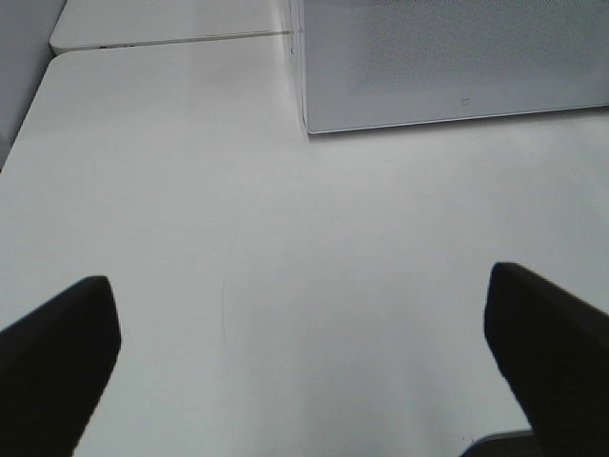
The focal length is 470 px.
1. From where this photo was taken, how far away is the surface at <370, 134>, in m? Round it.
roughly 0.55 metres
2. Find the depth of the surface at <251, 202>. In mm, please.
roughly 490 millimetres
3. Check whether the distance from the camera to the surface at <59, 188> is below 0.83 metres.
yes
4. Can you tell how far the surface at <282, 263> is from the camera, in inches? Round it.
roughly 17 inches
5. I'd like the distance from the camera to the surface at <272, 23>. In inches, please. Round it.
roughly 29 inches
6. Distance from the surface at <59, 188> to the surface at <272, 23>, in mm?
roughly 404 millimetres
